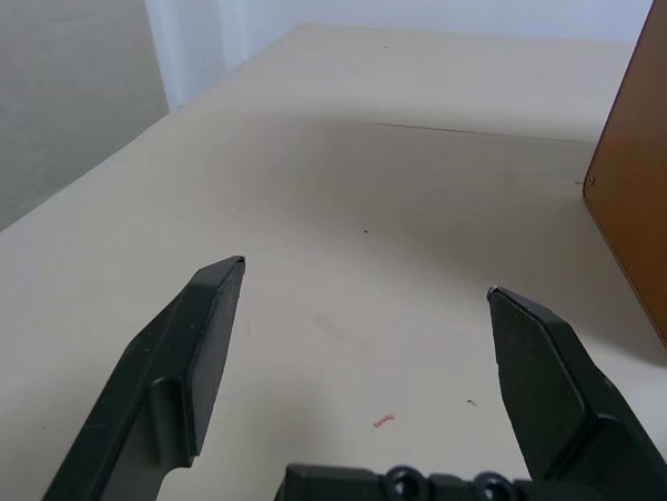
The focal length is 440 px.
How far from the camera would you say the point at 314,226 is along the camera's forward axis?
261 millimetres

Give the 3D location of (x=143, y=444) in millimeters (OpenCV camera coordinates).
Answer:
(-28, 29, 65)

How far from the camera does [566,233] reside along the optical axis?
0.853 ft

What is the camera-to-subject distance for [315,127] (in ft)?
1.25

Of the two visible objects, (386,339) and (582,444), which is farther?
(386,339)

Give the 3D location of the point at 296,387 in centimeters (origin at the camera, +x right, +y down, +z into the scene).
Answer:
(-1.4, 5.4, 17.2)

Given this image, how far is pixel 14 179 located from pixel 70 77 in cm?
14.1

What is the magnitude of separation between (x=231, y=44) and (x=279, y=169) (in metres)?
0.53

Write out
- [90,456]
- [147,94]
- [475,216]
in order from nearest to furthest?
[90,456], [475,216], [147,94]

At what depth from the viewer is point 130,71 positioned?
2.002ft

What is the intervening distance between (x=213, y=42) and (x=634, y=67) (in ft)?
2.12

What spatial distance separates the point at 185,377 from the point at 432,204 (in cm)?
23.8

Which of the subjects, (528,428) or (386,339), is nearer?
(528,428)

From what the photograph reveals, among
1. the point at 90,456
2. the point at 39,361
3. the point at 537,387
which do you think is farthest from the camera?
the point at 39,361

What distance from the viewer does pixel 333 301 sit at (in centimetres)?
21.0

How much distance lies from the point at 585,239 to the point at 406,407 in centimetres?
16.3

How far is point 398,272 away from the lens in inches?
8.94

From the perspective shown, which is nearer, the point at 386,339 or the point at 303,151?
the point at 386,339

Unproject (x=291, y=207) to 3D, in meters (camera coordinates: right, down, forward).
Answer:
(-0.027, -0.027, 0.279)

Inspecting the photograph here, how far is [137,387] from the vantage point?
6.5 cm

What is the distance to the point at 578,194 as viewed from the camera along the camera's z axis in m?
0.29

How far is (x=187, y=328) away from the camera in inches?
2.98

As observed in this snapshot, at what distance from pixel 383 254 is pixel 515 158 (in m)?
0.16
